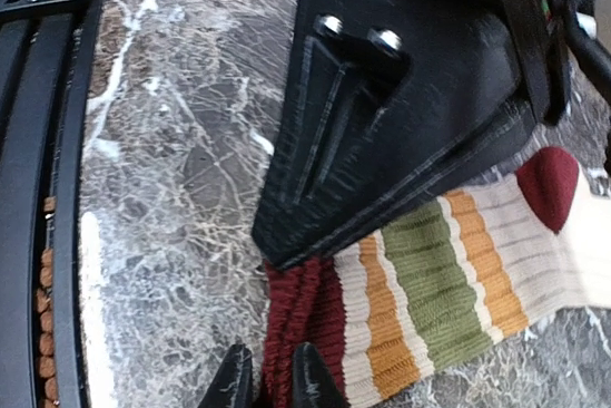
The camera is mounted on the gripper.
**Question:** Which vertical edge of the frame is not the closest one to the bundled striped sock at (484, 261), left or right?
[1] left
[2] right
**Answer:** [1]

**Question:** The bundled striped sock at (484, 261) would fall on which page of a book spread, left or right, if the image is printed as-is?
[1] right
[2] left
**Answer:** [1]

